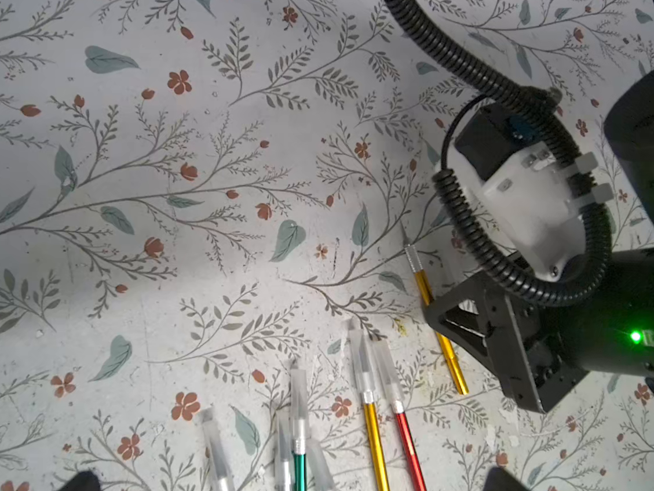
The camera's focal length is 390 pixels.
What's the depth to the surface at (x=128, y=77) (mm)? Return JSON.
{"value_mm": 249}
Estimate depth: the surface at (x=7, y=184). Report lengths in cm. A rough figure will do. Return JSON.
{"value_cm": 21}
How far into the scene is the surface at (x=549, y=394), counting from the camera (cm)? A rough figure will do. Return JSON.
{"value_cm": 21}
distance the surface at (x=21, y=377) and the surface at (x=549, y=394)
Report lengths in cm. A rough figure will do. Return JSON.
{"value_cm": 28}
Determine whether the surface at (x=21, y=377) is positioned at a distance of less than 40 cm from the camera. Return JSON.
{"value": true}
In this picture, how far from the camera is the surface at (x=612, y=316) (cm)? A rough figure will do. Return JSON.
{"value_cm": 19}
